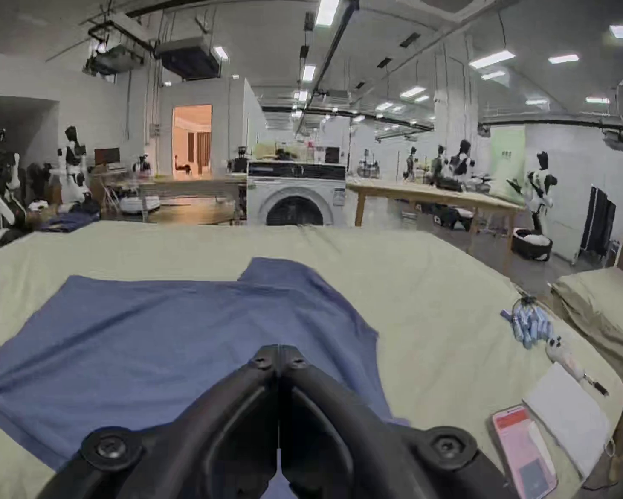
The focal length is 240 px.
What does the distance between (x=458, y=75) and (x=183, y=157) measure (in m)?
8.29

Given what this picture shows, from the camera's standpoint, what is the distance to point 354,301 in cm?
50.4

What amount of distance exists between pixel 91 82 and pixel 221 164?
4036mm

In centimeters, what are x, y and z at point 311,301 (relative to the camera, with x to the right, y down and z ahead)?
(0.2, 10.1, 46.7)

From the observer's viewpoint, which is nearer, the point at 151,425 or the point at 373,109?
the point at 151,425

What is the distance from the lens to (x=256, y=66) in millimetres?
6857

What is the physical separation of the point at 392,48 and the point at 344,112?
3070 mm

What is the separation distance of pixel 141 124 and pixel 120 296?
625.8 cm

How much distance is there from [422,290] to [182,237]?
0.80m

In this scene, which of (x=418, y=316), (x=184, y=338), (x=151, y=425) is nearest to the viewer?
(x=151, y=425)

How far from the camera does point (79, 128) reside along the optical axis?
9.683 ft

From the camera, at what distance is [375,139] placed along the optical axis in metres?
7.64

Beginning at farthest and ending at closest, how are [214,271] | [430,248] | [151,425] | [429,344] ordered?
[430,248] → [214,271] → [429,344] → [151,425]

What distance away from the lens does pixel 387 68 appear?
24.758 feet

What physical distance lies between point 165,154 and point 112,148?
149.1 cm

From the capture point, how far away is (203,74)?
15.222 ft

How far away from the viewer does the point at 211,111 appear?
17.213ft

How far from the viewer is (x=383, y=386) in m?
0.30

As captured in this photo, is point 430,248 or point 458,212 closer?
point 430,248

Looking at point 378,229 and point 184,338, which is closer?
point 184,338

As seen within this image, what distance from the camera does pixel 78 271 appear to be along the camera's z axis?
0.45 m

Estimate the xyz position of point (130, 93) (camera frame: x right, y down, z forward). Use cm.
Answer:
(-435.7, -391.2, 398.9)

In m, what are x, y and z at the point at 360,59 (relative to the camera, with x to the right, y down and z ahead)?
(2.134, -7.070, 7.272)
